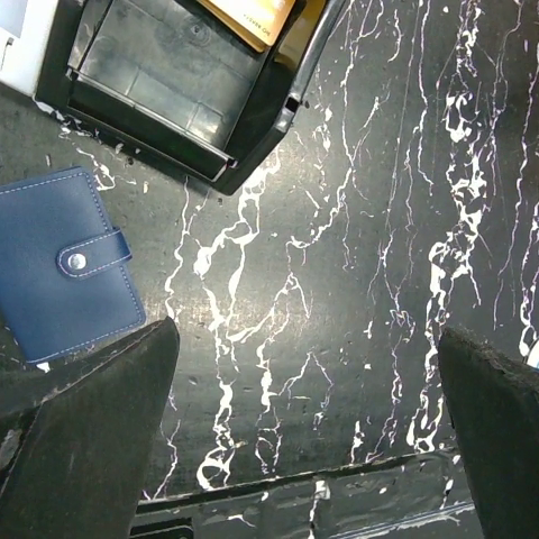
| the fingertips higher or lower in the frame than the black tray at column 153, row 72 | Lower. |
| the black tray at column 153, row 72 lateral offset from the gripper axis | 0.101 m left. |
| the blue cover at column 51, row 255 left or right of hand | Left. |
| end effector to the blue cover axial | 0.090 m. |
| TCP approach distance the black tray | 0.196 m. |
